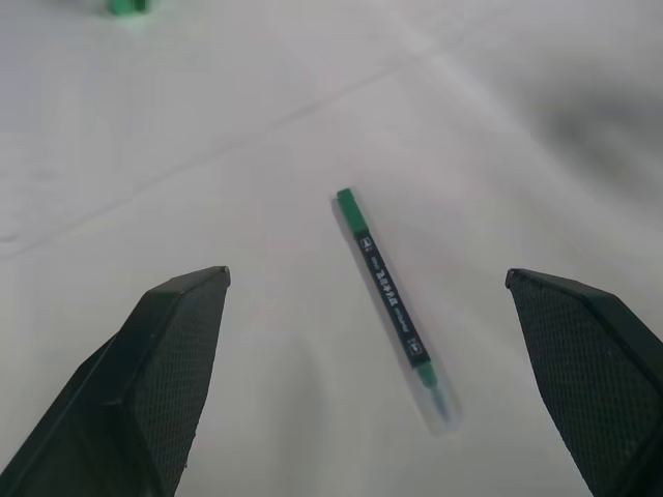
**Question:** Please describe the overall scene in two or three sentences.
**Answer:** A slim marker with a dark printed body and green ends lies on a pale, mostly bare surface. Two dark, textured gripper fingers extend into view from the lower left and lower right. Part of a green object is visible at the top edge of the image, towards the left.

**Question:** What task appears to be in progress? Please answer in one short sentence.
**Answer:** The gripper appears to be approaching a marker pen to pick it up.

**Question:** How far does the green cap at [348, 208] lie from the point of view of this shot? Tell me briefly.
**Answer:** About 24.9 cm.

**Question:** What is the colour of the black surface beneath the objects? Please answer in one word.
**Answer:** White

